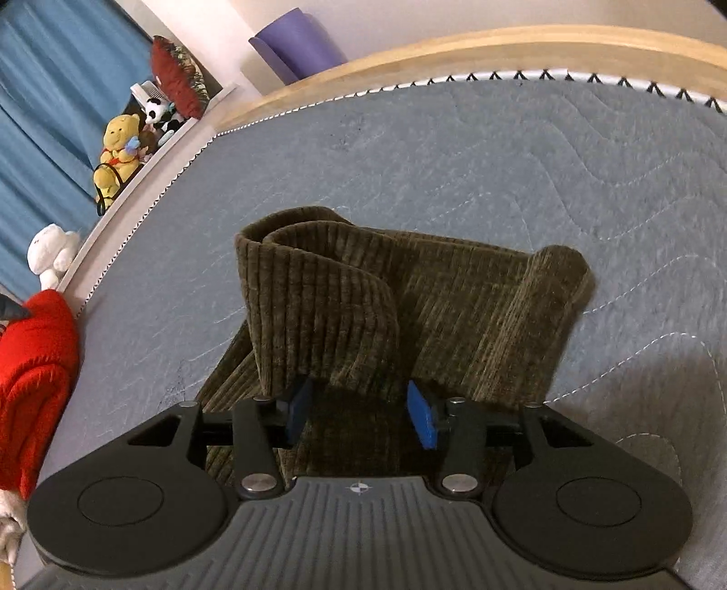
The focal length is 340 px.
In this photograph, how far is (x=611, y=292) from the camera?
0.142m

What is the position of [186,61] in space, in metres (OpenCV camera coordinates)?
(-0.639, -0.882, 0.882)

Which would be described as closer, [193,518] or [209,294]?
[193,518]

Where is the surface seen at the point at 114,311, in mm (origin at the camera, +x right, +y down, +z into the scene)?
(-585, 20, 651)

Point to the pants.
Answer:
(409, 312)

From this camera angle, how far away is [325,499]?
53mm

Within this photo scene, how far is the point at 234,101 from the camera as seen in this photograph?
3.631 feet

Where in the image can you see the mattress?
(454, 159)

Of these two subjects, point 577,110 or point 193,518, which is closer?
point 193,518

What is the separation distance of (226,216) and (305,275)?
432mm

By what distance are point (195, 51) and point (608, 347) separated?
1458 mm

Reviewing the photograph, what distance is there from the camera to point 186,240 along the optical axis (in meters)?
0.556

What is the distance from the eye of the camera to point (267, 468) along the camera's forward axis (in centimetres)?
6.1

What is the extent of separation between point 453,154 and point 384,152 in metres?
0.090

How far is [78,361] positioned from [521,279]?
0.999m

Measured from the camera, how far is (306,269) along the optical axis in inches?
5.11

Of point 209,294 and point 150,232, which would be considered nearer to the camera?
point 209,294

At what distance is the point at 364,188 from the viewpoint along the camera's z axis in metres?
0.317

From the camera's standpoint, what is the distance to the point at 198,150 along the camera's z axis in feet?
3.630
